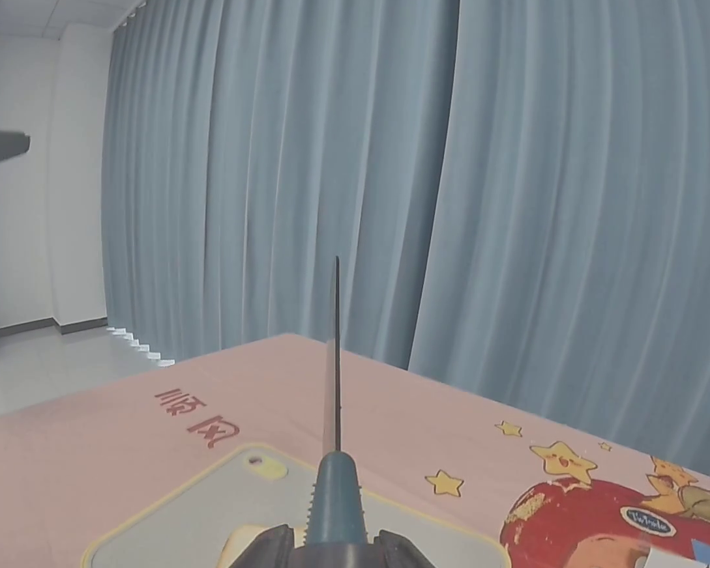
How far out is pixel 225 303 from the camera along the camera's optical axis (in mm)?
1627

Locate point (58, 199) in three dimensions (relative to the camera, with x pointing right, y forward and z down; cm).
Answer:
(-251.9, 235.2, -87.2)

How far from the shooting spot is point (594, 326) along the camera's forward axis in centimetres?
77.7

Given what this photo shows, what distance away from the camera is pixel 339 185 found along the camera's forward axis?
1.202 metres

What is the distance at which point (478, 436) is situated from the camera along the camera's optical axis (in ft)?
1.178

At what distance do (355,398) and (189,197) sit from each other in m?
1.720

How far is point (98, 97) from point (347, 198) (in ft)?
9.636

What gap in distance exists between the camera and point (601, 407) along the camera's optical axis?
0.757m

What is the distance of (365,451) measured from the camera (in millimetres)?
310

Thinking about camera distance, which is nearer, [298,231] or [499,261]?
[499,261]

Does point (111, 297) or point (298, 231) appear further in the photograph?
point (111, 297)

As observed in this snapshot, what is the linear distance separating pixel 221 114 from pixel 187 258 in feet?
2.571

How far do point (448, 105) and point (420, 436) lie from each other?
0.966 m

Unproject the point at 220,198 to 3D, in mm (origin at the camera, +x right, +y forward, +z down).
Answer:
(-645, 1594, -432)

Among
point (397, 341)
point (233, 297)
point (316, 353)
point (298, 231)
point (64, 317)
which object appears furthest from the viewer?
point (64, 317)

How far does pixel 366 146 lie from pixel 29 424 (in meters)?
1.090

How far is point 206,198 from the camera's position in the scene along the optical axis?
1656 mm

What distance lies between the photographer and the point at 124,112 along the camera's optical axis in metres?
2.242

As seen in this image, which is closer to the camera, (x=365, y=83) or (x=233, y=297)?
(x=365, y=83)

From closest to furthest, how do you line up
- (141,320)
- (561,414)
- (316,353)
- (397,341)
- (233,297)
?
(316,353) → (561,414) → (397,341) → (233,297) → (141,320)

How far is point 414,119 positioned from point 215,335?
139.3 centimetres

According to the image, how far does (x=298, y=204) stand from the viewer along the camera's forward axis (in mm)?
1351

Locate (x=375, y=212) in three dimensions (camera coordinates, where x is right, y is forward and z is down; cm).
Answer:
(6.5, 111.0, -23.4)
